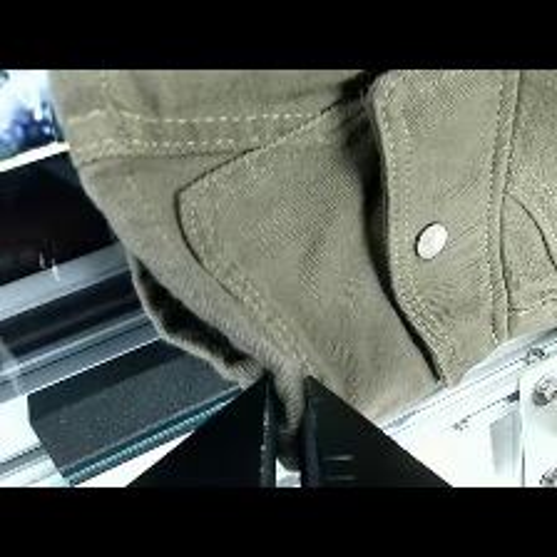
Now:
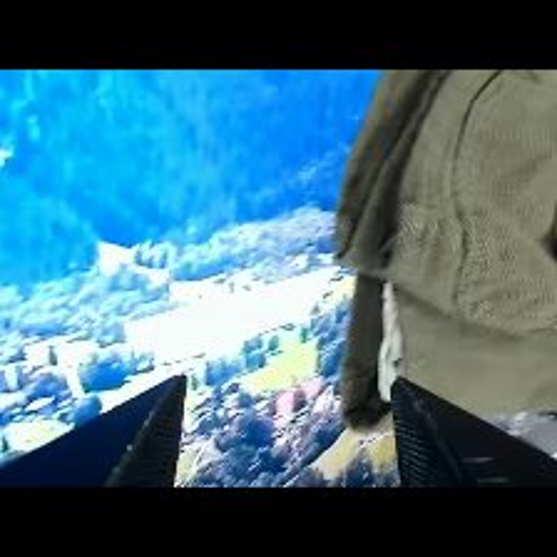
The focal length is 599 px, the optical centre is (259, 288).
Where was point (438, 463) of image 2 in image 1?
on the gripper
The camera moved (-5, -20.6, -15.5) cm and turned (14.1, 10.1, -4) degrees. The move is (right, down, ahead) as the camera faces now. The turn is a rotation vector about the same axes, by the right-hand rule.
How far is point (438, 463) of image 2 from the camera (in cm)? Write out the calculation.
In image 1: it moves with the camera, so can't triangulate
Estimated depth: about 9.8 cm
